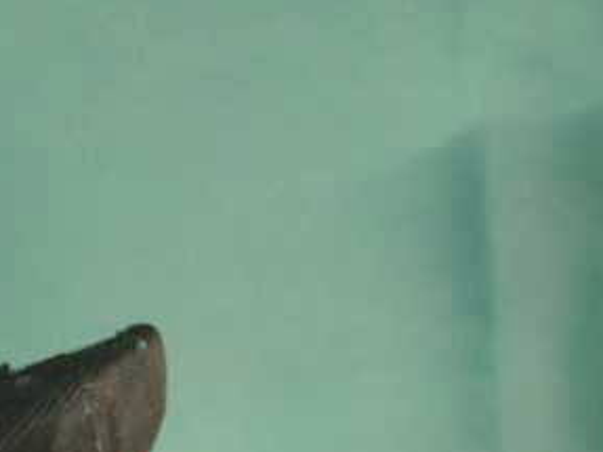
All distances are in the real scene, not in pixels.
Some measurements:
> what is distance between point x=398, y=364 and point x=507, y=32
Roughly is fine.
about 11 centimeters
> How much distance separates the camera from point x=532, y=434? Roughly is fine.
about 43 centimeters
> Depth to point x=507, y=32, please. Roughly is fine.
about 38 centimeters
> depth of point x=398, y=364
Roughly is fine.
about 41 centimeters
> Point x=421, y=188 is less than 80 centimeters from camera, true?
yes
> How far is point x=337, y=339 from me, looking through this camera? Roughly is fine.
about 41 centimeters
